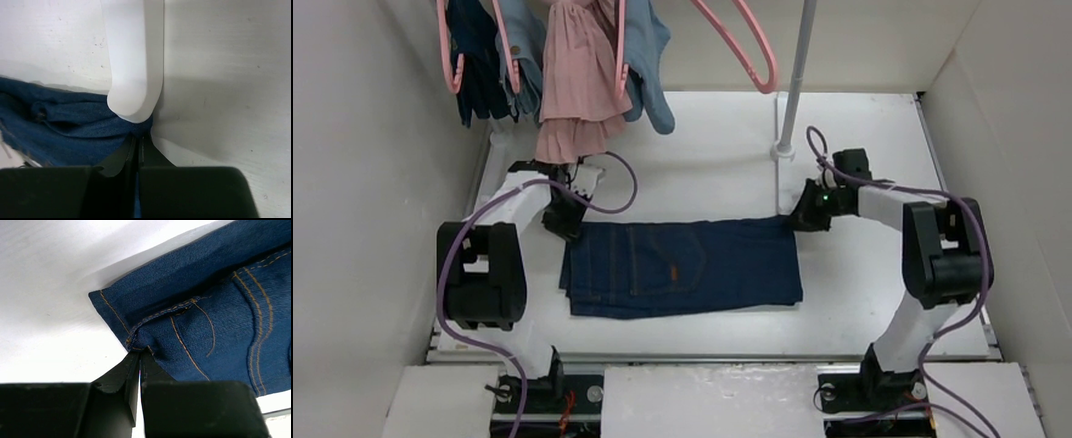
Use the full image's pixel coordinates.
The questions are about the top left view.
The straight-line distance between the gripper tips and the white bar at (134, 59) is 7 centimeters.
